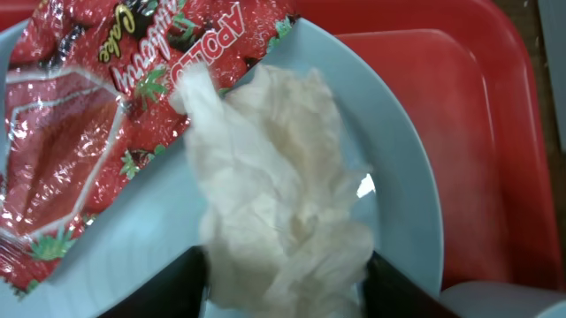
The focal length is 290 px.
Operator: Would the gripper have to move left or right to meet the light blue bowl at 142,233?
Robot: left
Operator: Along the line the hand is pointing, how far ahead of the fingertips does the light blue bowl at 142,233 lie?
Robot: 13 mm
